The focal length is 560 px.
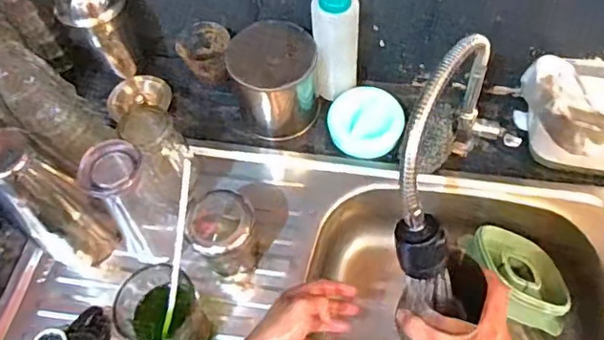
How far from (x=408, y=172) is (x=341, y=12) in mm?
283

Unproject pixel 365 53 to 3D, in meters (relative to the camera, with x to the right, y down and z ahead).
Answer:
(0.095, -0.172, 0.797)

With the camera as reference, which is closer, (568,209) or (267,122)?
(568,209)

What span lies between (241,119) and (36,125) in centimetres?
26.7

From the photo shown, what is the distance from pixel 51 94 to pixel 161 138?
12.5cm

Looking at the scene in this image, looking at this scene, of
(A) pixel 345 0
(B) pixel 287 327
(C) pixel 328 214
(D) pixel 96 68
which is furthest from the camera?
(D) pixel 96 68

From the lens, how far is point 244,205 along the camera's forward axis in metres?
0.656

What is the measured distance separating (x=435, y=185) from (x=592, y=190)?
8.23 inches

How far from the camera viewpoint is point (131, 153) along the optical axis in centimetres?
58.3

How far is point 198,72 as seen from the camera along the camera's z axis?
79.8cm

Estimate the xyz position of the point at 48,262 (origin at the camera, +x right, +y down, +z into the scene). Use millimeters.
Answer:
(-299, 107, 726)

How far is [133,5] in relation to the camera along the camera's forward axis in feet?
2.484

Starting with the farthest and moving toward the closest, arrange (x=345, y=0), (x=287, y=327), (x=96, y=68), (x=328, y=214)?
(x=96, y=68) > (x=328, y=214) > (x=345, y=0) > (x=287, y=327)

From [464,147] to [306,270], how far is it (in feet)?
0.884

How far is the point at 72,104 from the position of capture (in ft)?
2.139

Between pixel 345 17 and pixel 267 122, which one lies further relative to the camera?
pixel 267 122

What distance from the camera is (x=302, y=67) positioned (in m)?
0.704

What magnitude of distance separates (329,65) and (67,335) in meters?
0.437

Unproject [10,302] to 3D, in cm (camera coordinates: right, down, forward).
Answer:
(-32.8, 14.8, 70.2)

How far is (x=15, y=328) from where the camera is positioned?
0.694 m

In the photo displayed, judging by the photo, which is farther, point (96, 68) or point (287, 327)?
point (96, 68)

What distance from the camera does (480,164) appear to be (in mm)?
755

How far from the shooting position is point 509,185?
2.385ft
